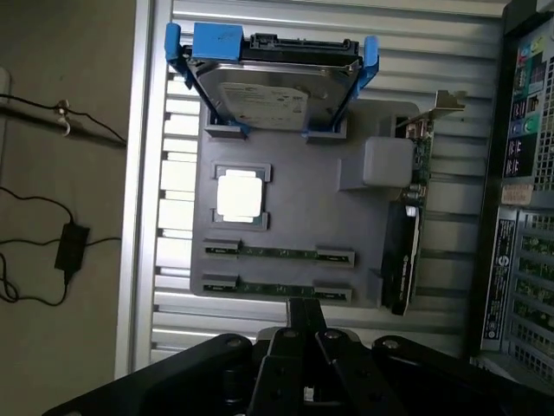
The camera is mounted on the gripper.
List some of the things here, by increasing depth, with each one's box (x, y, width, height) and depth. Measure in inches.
hard drive: [165, 23, 213, 109]; 8.2 in
green RAM stick: [203, 275, 148, 27]; 12.7 in
green RAM stick: [205, 246, 146, 18]; 13.0 in
gray plastic tray: [191, 101, 228, 207]; 13.4 in
black power adapter: [55, 222, 35, 63]; 46.8 in

